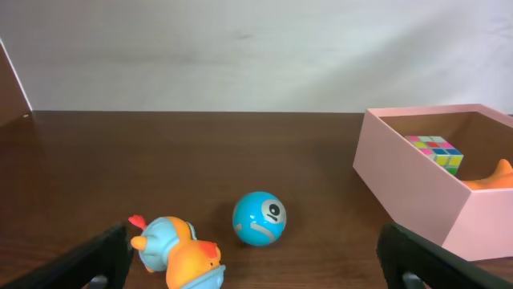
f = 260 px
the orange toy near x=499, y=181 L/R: Right
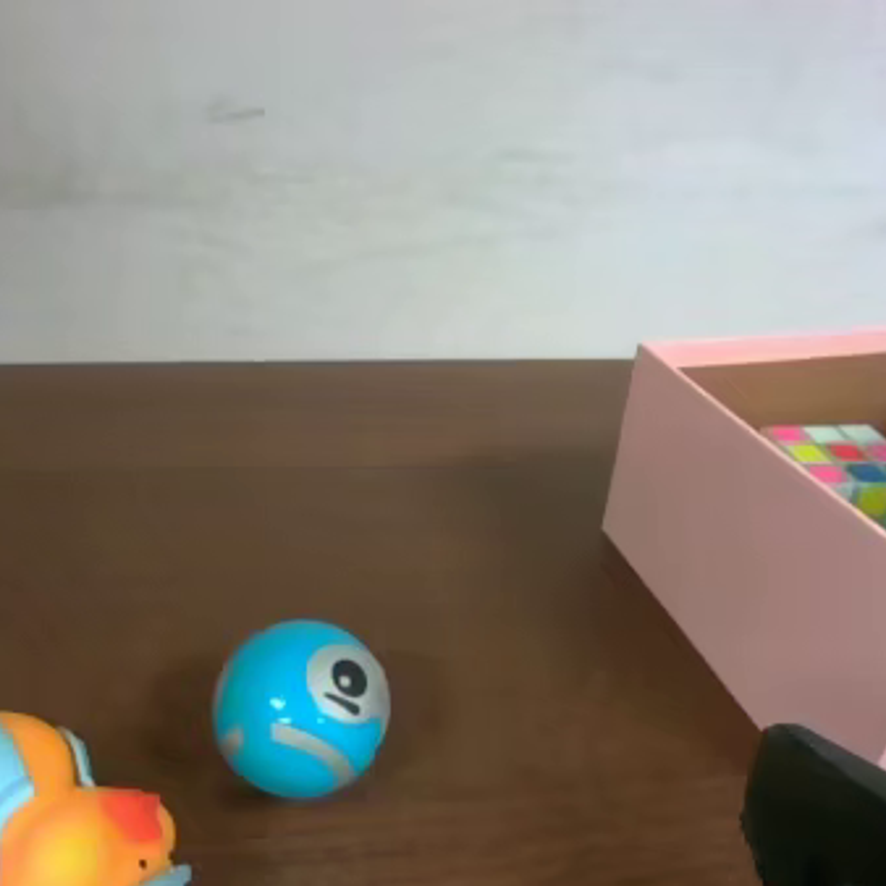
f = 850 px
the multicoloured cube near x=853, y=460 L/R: Right
